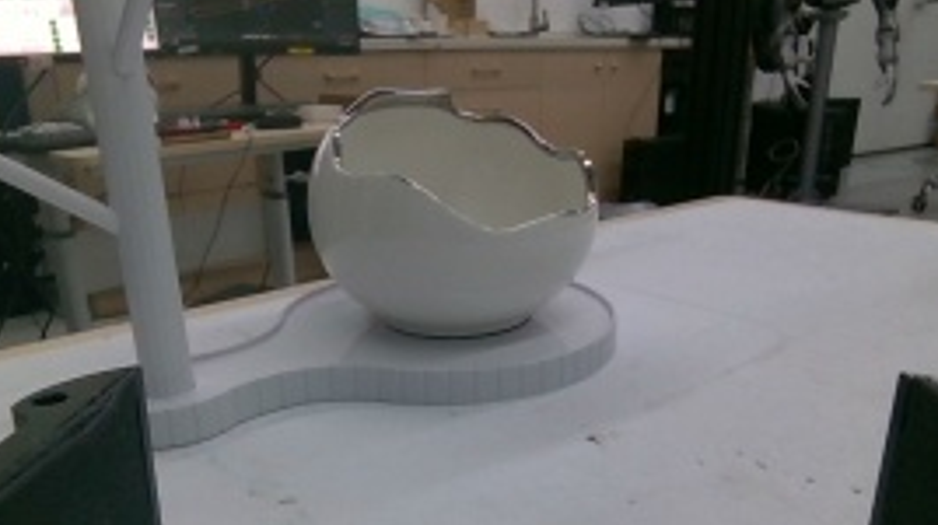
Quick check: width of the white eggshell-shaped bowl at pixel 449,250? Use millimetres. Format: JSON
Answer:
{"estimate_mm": 124}
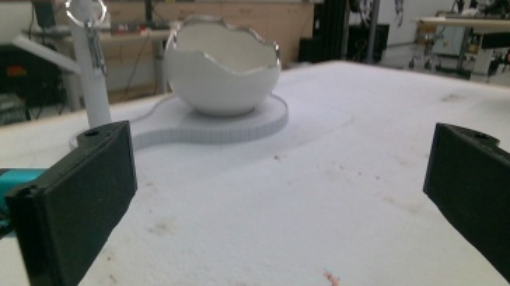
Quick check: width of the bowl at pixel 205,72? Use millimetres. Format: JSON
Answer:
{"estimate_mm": 123}
